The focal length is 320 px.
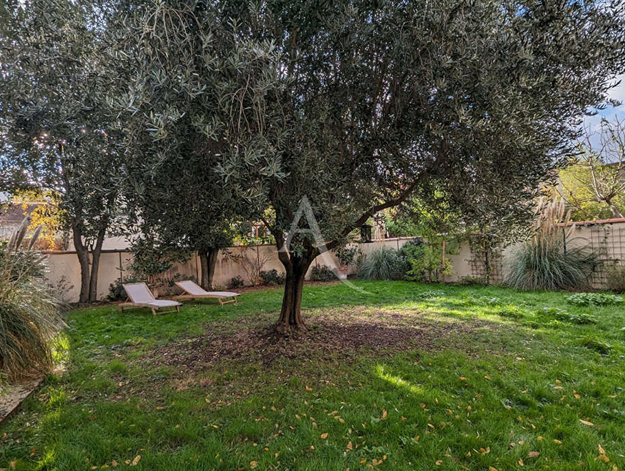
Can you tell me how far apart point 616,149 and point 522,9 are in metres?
11.0

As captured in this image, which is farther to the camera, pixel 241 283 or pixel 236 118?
pixel 241 283

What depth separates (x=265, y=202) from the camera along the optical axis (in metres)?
2.94

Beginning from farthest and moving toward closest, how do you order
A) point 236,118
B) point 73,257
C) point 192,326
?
1. point 73,257
2. point 192,326
3. point 236,118

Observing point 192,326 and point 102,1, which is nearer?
point 102,1

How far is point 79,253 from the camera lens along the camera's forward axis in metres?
8.63

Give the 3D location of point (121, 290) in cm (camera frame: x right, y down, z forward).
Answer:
(-533, 155, 919)

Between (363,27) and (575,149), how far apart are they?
2.87m

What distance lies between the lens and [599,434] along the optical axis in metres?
2.28

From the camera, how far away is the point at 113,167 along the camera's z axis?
3159 millimetres

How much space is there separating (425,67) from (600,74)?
6.60 ft

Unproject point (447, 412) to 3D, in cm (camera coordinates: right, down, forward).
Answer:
(117, 153, 268)

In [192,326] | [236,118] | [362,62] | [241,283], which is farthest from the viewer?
[241,283]

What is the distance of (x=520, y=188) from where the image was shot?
3573 millimetres

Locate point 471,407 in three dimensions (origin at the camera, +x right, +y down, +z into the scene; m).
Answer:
(1.41, 1.53, 2.75)

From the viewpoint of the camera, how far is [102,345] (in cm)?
495

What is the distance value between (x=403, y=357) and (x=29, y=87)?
19.9 ft

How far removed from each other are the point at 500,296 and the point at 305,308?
4.86 meters

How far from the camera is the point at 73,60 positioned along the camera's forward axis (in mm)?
3307

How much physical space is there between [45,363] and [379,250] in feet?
35.7

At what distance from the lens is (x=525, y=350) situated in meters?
4.05

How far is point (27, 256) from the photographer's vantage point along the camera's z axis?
12.8 feet

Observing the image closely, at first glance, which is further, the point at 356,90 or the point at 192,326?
the point at 192,326
